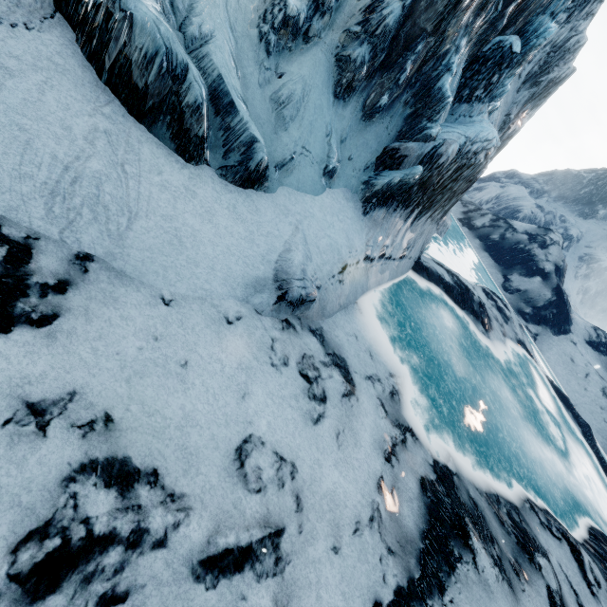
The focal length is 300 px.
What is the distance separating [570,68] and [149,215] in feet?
89.4

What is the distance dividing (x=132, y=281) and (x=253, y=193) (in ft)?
12.0

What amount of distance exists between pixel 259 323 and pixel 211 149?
3895 millimetres

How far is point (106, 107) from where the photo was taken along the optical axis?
5.28 meters

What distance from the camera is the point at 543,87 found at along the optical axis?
19062 mm

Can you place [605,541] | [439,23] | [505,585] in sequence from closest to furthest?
[505,585] → [439,23] → [605,541]

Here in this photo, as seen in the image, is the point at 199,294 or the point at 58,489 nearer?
the point at 58,489

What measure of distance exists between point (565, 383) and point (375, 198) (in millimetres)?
27669

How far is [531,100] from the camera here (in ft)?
63.8

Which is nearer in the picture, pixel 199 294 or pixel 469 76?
pixel 199 294

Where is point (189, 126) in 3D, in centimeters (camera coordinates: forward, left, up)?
(573, 216, 334)

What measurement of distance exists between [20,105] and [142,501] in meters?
5.86

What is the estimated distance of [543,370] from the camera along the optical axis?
24.6 metres

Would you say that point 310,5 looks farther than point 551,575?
No

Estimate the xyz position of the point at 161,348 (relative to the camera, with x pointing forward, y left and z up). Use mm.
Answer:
(4938, 2307, -733)

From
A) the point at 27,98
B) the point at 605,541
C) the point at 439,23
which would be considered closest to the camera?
the point at 27,98

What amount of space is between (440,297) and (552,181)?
74801 mm

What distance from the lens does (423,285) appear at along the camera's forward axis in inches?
647

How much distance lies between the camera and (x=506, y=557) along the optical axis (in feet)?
26.7

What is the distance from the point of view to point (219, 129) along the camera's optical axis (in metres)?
6.48

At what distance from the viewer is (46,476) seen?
325cm

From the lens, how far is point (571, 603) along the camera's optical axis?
30.8 feet

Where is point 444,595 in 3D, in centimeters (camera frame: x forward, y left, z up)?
(583, -271, -560)
